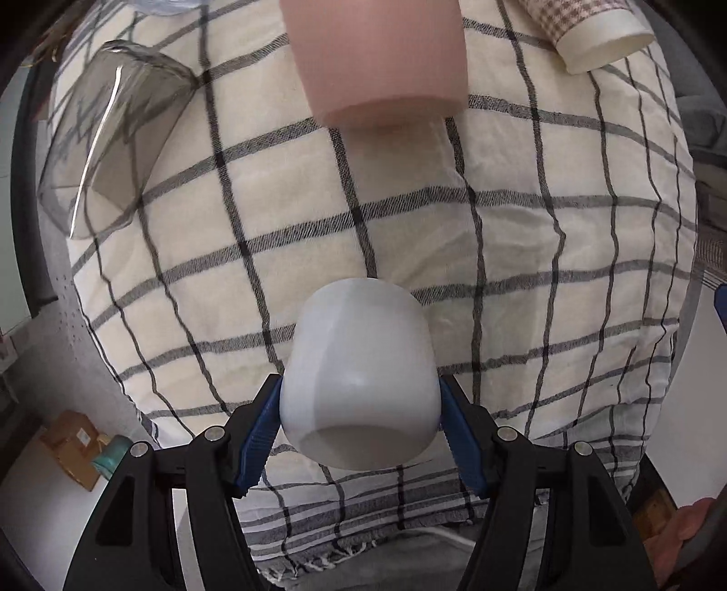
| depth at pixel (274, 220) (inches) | 5.0 |
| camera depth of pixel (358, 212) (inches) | 5.0 |
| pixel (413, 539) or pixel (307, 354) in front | pixel (307, 354) |
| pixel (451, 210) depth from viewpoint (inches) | 4.9 |
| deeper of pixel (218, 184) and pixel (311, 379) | pixel (218, 184) |
